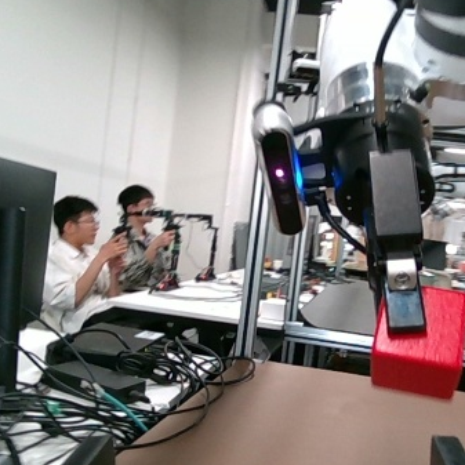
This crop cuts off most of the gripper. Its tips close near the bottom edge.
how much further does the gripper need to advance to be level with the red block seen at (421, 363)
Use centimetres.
19.4 centimetres

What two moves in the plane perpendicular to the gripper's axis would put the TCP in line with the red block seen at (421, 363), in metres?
0.086 metres to the right, 0.035 metres down

